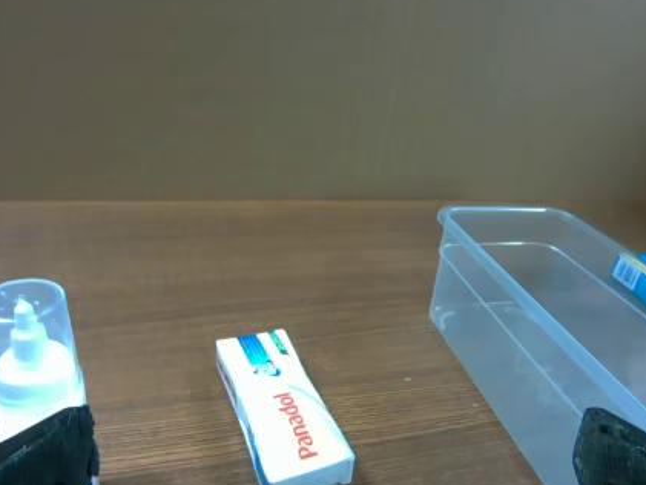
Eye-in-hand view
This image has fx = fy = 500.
The camera is separated from the spot at column 392, row 255 by 21.1 inches.
The camera is separated from the spot at column 186, row 91 by 21.5 inches.
The actual distance between the spot at column 186, row 91 and the spot at column 430, row 277 is close to 12.9 inches.
